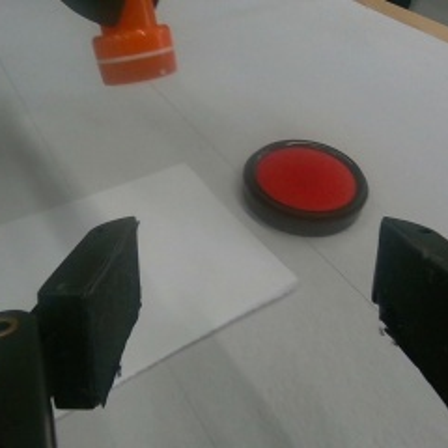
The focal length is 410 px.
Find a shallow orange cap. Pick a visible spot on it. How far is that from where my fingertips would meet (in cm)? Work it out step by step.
Where the fingertips would meet: at (253, 247), depth: about 11.2 cm
Shallow orange cap: at (133, 45), depth: about 12.3 cm
Ahead = object depth - fingertip depth = 12.3 - 11.2 = 1.1 cm
Right of the fingertips: about -3.6 cm
Down from the fingertips: about -6.0 cm
Total distance = sqrt(ahead^2 + right^2 + down^2) = sqrt(1.1^2 + (-3.6)^2 + (-6.0)^2) = 7.1 cm
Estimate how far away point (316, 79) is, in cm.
33.0
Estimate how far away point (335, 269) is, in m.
0.196
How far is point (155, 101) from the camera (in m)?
0.294
